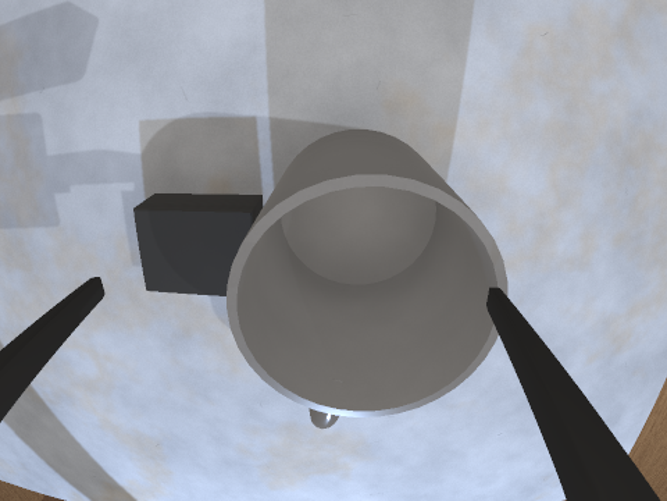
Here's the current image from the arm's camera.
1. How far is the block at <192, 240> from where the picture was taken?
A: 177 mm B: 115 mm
A: 177 mm
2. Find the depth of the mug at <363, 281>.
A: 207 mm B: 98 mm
A: 207 mm
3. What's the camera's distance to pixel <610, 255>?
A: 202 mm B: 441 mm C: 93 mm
A: 202 mm
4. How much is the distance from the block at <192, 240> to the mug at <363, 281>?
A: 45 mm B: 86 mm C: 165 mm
B: 86 mm
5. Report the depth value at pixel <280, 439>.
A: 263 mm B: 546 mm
A: 263 mm
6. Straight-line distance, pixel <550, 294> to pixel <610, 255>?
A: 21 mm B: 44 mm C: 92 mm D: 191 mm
B: 44 mm
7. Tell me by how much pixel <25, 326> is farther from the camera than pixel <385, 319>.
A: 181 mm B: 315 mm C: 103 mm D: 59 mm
D: 59 mm
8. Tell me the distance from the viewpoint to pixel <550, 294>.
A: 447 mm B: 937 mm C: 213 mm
C: 213 mm
